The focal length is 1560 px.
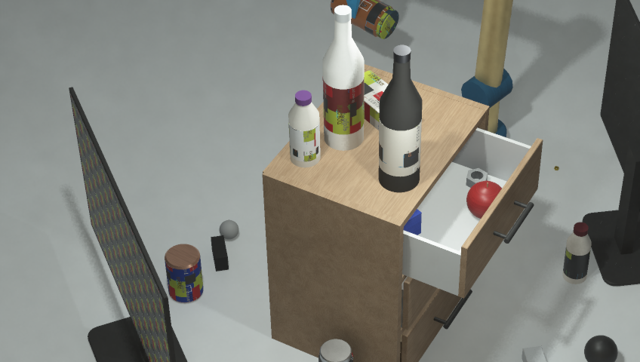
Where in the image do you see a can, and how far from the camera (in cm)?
[184, 273], 322.8 cm

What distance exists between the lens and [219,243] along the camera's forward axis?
336.3 cm

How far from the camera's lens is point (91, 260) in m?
3.390

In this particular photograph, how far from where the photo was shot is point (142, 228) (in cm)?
345.9

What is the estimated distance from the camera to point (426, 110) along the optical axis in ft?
9.943

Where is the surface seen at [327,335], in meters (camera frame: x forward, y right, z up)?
(3.113, 0.016, -0.309)

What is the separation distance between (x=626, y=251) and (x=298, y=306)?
0.754 metres

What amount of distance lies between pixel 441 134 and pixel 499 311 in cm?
48.0

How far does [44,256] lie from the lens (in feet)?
11.164

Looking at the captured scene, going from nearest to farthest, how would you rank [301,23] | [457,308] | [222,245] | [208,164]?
[457,308], [222,245], [208,164], [301,23]

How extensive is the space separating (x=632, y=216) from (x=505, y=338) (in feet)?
1.250

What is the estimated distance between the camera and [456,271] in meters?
2.832

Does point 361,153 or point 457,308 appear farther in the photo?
point 457,308

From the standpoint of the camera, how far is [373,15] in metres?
3.676

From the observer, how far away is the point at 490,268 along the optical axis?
132.02 inches

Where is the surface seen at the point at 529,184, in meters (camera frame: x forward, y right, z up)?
(3.008, 0.403, -0.007)

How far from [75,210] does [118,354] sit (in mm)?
454

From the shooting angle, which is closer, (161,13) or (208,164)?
(208,164)
